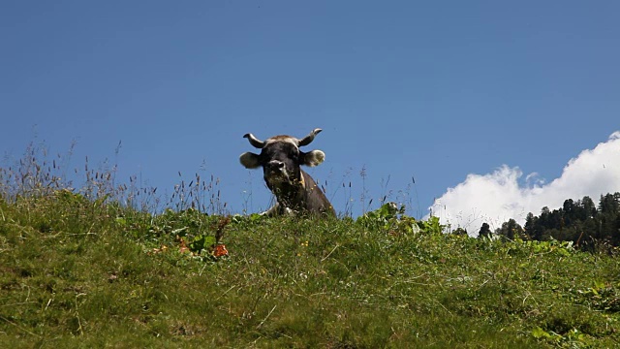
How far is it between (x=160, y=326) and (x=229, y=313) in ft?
2.93

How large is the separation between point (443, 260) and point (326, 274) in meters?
2.62

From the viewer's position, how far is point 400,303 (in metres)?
9.33

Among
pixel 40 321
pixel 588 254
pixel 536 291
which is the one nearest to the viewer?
pixel 40 321

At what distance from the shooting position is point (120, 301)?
7.89 m

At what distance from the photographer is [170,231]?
11.7 m

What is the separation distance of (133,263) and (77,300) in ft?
3.87

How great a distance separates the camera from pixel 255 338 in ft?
25.4

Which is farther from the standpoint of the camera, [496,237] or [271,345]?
[496,237]

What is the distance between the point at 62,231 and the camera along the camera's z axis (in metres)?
9.52

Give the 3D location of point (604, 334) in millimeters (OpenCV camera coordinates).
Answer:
(3933, 2145, 8875)

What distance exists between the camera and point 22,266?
833 cm

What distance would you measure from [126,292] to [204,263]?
2001 millimetres

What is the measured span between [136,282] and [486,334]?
4.50 metres

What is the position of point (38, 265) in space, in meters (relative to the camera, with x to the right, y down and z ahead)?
(-3.43, 1.14, 8.37)

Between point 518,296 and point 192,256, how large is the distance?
4.86 meters

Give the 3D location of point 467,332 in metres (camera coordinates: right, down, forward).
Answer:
(1.97, 1.97, 8.30)

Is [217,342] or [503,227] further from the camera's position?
[503,227]

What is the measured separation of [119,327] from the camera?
742 centimetres

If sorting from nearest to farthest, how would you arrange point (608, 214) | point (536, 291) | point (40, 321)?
point (40, 321)
point (536, 291)
point (608, 214)

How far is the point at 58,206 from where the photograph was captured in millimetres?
10672

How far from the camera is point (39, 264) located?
8.41m

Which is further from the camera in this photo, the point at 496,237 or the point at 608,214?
the point at 608,214
